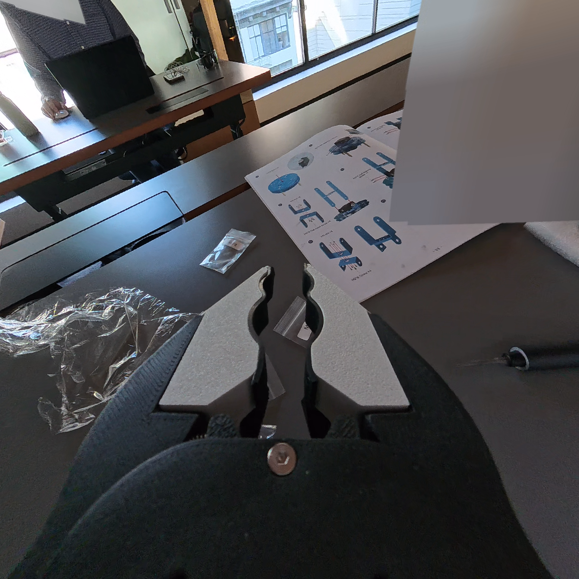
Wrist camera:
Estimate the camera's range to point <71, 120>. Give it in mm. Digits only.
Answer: 1087
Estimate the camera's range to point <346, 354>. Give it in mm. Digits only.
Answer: 78
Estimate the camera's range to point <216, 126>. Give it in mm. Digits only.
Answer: 1083
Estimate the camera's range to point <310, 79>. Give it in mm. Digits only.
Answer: 3040
